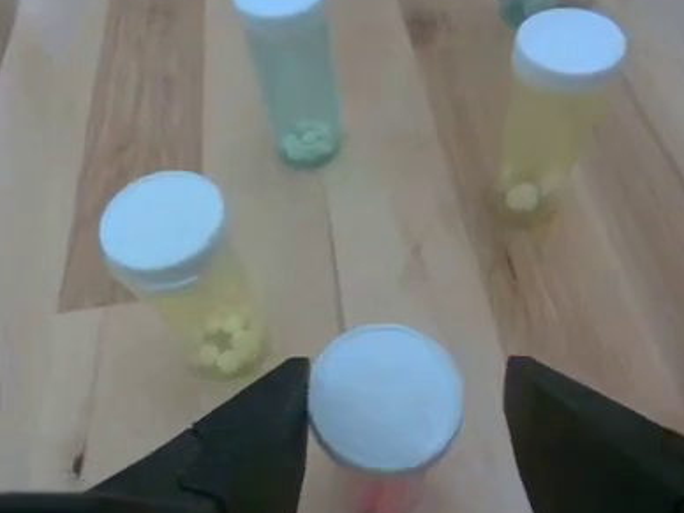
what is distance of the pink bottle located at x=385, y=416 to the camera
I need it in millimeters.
around 92 millimeters
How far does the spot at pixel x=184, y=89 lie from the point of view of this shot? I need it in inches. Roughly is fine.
around 9 inches
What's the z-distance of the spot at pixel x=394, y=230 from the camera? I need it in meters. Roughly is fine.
around 0.19 meters
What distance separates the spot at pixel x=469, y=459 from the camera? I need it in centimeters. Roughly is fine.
around 15 centimeters
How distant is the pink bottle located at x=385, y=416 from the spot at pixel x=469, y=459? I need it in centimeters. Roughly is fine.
around 7 centimeters
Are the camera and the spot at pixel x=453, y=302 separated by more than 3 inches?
yes
